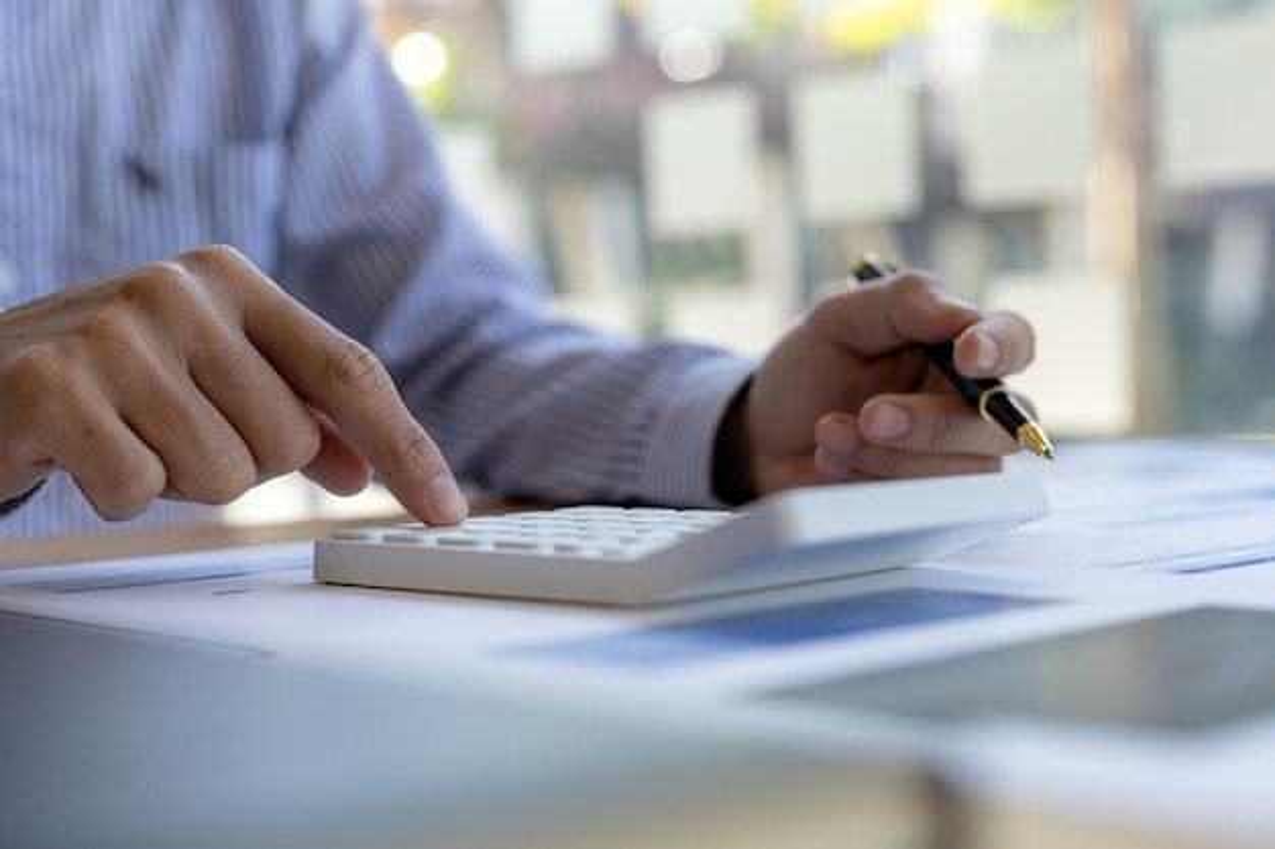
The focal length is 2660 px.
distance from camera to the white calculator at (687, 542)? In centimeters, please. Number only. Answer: 55.6
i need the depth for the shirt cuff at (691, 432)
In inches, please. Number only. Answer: 34.9
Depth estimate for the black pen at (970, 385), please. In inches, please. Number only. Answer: 31.4
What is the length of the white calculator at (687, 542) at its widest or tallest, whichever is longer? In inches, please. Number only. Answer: 6.3
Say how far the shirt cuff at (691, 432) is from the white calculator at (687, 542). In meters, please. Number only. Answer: 0.332
